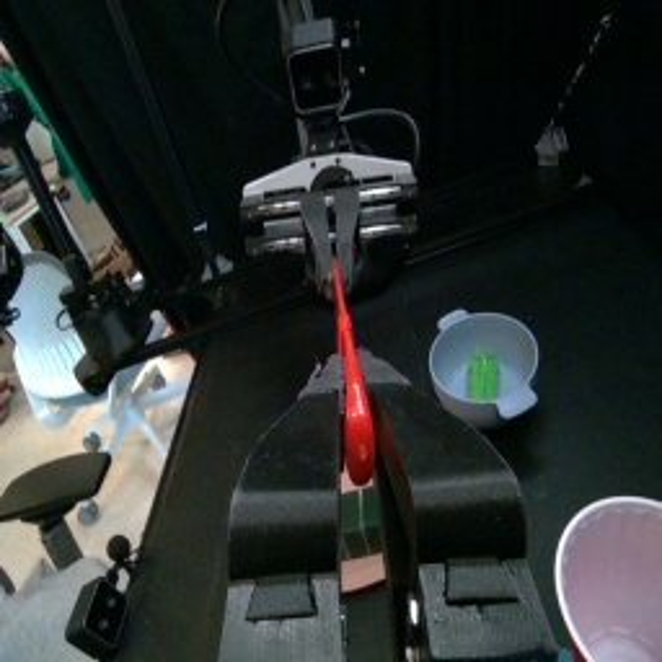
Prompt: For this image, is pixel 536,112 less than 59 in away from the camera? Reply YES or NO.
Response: YES

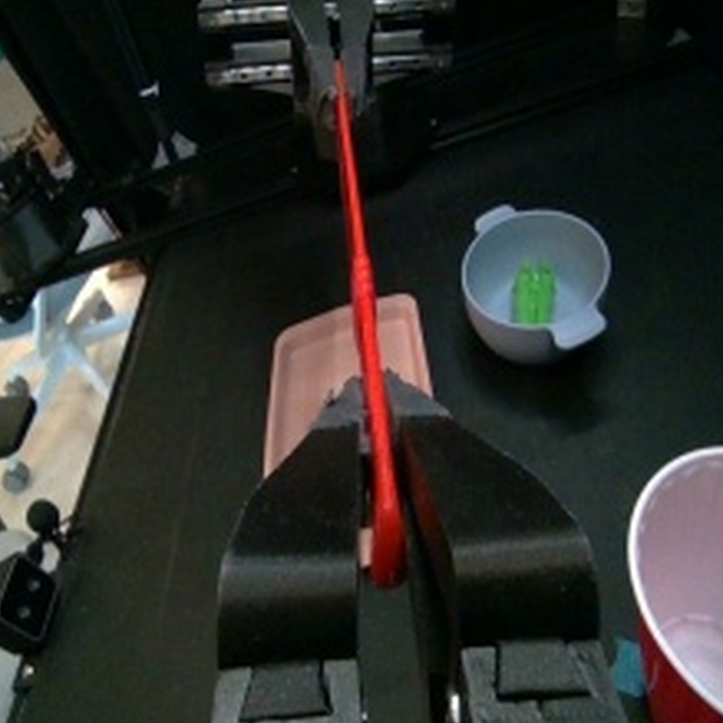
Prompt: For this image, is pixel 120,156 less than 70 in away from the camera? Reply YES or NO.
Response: YES

